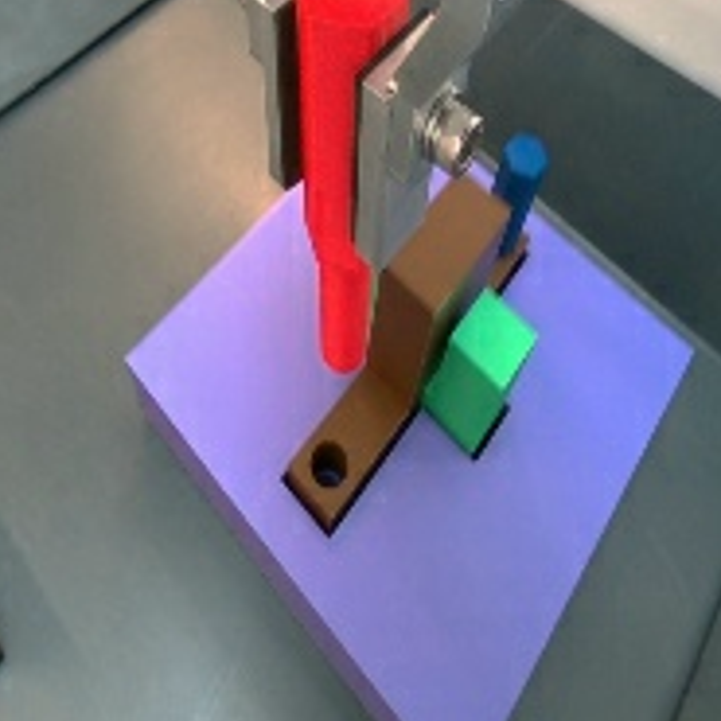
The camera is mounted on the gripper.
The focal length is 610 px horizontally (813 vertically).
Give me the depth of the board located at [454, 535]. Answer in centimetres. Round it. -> 31
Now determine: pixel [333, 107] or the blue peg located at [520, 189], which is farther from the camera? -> blue peg located at [520, 189]
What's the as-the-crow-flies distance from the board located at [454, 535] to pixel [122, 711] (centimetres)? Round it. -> 18
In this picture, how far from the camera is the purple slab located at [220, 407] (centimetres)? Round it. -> 32
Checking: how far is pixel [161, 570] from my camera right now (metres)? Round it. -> 0.34
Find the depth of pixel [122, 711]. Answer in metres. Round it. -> 0.31
